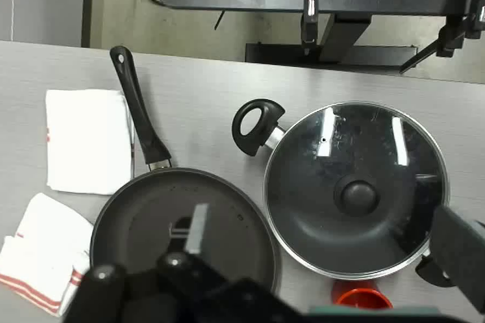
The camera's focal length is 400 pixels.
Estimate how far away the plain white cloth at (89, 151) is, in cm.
69.5
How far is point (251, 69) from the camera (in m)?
0.64
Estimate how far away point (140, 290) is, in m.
0.11
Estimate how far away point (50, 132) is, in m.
0.70
